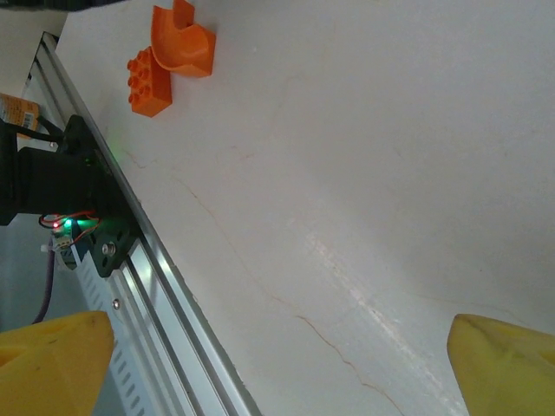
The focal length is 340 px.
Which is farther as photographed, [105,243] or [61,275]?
[61,275]

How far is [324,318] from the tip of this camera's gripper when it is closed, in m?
0.097

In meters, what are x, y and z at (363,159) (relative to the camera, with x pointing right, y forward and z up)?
(0.046, 0.178, 0.026)

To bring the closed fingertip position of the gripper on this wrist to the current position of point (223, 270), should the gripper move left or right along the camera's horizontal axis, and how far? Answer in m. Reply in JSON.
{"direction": "left", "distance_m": 0.038}

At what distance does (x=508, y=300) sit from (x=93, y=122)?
408mm

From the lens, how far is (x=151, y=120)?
306mm

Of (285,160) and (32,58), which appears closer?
(285,160)

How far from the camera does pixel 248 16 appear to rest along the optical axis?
0.239 metres

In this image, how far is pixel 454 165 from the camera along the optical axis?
15.1 cm

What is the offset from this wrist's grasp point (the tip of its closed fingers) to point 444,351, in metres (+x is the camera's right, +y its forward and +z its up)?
(0.072, 0.053, -0.029)

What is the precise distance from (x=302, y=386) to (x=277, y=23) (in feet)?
0.731

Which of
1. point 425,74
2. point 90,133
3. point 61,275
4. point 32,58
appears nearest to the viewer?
point 425,74

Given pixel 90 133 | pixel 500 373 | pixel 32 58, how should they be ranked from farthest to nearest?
pixel 32 58 > pixel 90 133 > pixel 500 373

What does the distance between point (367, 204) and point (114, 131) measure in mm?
286

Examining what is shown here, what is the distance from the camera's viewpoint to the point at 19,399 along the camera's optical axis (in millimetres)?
63

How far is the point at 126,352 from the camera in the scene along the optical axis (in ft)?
0.990

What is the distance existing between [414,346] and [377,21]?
0.164m

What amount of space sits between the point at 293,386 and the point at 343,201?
109mm

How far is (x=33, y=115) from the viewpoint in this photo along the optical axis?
0.457m

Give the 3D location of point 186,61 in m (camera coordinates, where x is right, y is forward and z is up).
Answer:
(-0.068, 0.259, 0.112)

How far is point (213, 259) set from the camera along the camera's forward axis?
0.242 metres

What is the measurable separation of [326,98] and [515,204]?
108 millimetres

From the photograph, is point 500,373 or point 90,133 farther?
point 90,133

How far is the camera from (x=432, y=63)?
0.525ft

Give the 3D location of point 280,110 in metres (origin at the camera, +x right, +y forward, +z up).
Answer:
(0.003, 0.215, 0.061)

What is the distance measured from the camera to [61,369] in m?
0.074

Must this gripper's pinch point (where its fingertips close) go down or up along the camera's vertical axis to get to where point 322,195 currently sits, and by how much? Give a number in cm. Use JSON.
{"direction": "up", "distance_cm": 4.1}
